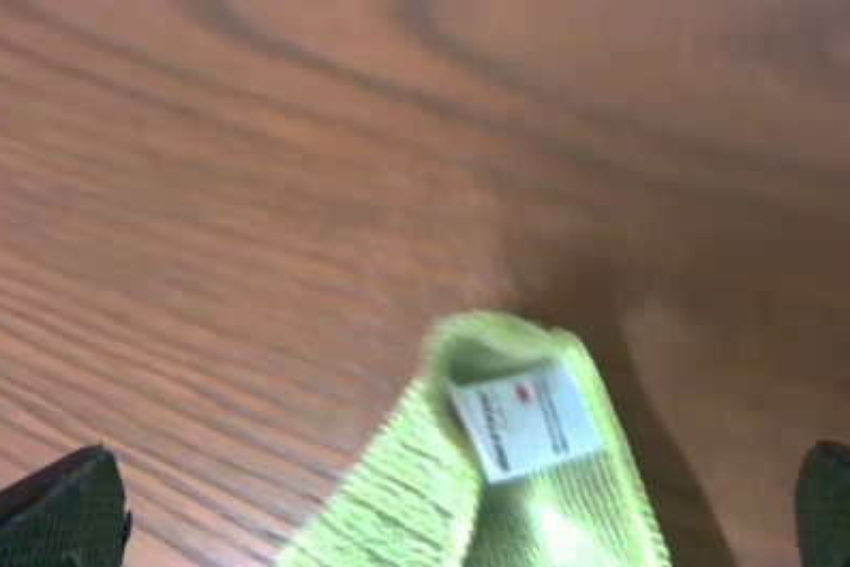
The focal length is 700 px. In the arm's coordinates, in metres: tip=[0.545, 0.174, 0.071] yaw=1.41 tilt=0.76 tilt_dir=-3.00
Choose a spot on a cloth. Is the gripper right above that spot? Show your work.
Cloth: at (435, 550)
Spot straight below the gripper: (522, 484)
Error right in the image: about -0.016 m
Error up in the image: about -0.013 m
Image right, in the arm's axes = (cos(yaw), sin(yaw)) = (cos(1.41), sin(1.41)) = (0.160, 0.987)
Image up, in the arm's axes = (-sin(yaw), cos(yaw)) = (-0.987, 0.160)
Move = error right * image right + error up * image up = -0.016 * (0.160, 0.987) + (-0.013) * (-0.987, 0.160) = (0.010, -0.018) m
New position = tip + move = (0.545, 0.174) + (0.010, -0.018) = (0.555, 0.156) m
Distance to move = sqrt(0.010^2 + (-0.018)^2) = 0.021 m
Lined up (within 0.02 m)? 0.021 >= 0.02, so no
